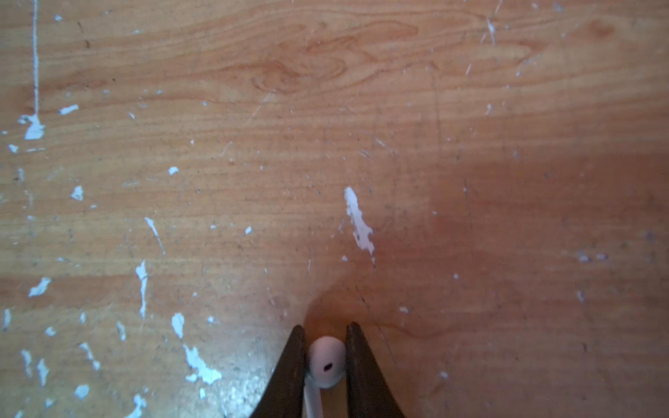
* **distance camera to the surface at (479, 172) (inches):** 4.0
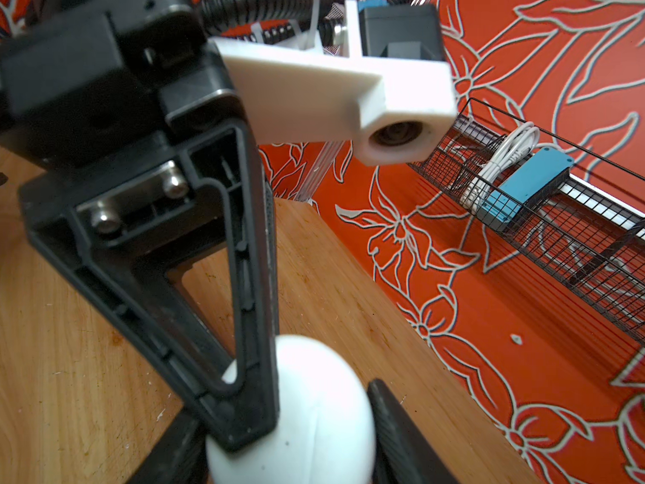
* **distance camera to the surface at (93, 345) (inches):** 10.7
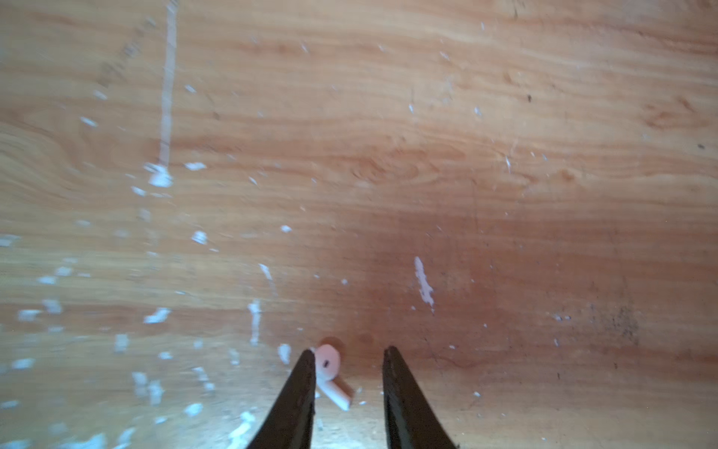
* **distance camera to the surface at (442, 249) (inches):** 6.5
